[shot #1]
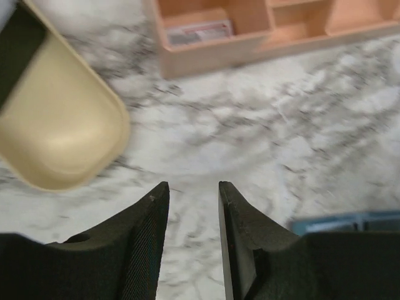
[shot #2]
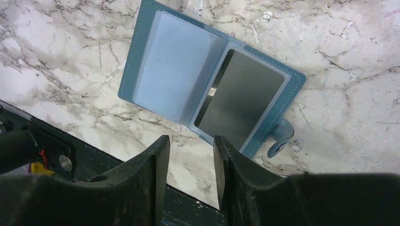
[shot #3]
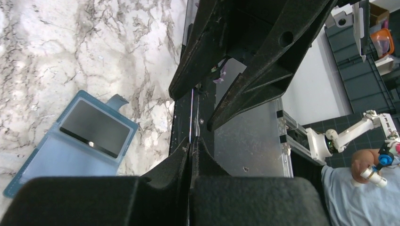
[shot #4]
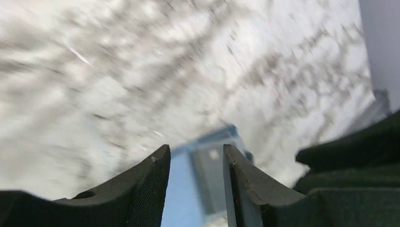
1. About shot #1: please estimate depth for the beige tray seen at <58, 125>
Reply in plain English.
The beige tray seen at <58, 125> sits about 25.7 cm away.
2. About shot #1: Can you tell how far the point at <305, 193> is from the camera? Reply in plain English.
The camera is 30.4 cm from the point at <305, 193>.
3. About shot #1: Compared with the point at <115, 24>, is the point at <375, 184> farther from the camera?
yes
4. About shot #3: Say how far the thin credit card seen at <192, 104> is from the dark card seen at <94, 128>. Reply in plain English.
That's roughly 22.8 cm.
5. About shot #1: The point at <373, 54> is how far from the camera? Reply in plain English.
31.4 cm or so.
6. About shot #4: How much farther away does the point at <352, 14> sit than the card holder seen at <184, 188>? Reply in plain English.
Looks like 23.4 cm.
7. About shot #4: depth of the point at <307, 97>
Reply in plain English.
Approximately 41.2 cm.
